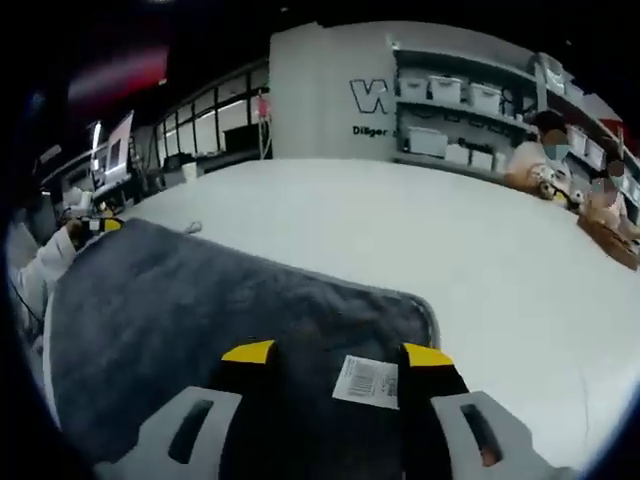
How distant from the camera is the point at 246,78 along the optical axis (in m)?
2.699

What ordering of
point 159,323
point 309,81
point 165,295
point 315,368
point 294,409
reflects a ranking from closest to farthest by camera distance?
point 294,409
point 315,368
point 159,323
point 165,295
point 309,81

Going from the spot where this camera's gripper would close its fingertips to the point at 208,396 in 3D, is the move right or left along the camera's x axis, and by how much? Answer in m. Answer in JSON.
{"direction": "left", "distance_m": 0.058}

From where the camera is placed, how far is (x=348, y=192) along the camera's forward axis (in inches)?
21.97

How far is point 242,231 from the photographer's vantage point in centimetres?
33.3

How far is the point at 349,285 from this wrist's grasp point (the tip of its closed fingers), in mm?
79

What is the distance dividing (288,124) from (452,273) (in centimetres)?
285.1

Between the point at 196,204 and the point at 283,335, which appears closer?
the point at 283,335

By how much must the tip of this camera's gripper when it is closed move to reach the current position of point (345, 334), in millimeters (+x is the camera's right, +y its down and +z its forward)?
(-1, 9, 22)

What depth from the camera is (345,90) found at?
2035 mm

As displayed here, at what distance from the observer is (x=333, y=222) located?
36.2 cm

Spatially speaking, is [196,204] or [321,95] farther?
[321,95]

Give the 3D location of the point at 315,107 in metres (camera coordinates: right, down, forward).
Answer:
(-0.212, -1.784, 2.239)

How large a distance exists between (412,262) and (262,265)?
7.03 inches

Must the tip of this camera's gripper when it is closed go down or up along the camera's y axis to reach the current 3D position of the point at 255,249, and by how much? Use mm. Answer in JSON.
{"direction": "up", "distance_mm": 54}

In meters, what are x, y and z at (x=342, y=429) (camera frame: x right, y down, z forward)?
(0.006, 0.099, 0.085)

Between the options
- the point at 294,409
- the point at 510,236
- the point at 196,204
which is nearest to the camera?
the point at 294,409

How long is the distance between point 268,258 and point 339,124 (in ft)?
8.360

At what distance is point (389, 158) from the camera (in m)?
2.284

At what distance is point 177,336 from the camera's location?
0.445ft

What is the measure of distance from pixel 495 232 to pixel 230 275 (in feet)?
1.525

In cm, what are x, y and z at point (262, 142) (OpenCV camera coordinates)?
(-96.2, -146.7, 254.8)

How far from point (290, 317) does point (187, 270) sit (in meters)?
0.164

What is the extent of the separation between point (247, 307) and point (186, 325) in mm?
63

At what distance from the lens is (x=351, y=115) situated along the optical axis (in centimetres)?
218.8

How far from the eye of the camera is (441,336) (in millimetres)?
145

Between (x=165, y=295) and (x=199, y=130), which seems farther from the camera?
(x=199, y=130)
